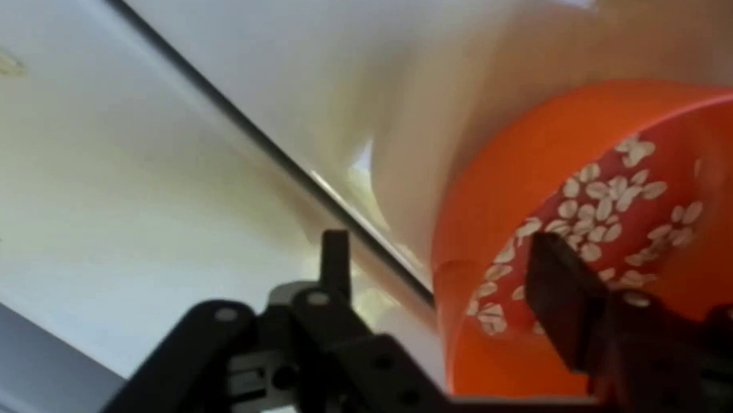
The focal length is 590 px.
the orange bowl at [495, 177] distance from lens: 15 cm
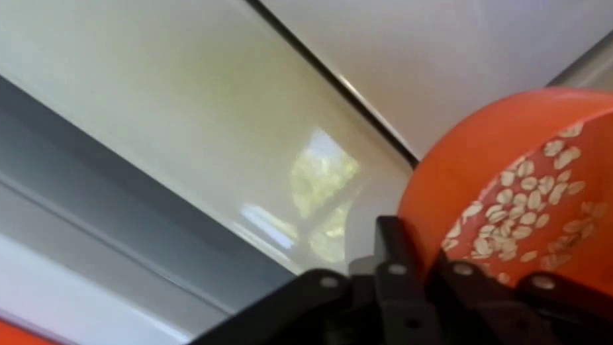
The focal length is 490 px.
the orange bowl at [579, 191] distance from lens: 19 cm
